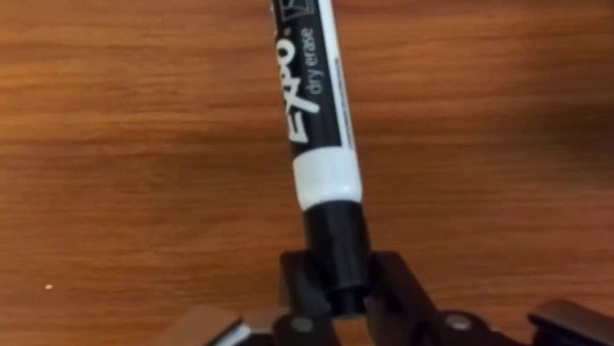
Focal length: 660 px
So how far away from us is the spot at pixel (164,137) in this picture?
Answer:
23.9 centimetres
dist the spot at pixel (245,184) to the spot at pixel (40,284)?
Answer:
9.6 centimetres
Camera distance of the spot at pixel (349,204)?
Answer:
16.3 centimetres
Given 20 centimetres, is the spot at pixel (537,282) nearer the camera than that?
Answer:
Nope
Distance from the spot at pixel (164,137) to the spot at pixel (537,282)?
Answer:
15.1 centimetres
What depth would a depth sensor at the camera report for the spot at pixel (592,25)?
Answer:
22.8 centimetres
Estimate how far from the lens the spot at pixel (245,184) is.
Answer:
24.5 centimetres
